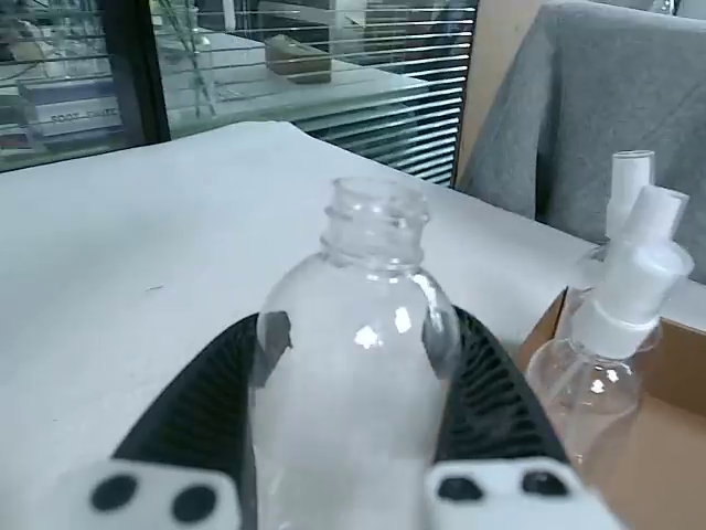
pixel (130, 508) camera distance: 69 mm
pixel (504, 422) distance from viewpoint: 91 mm
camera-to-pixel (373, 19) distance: 834 mm
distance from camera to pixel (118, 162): 688 mm
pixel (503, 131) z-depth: 481 mm
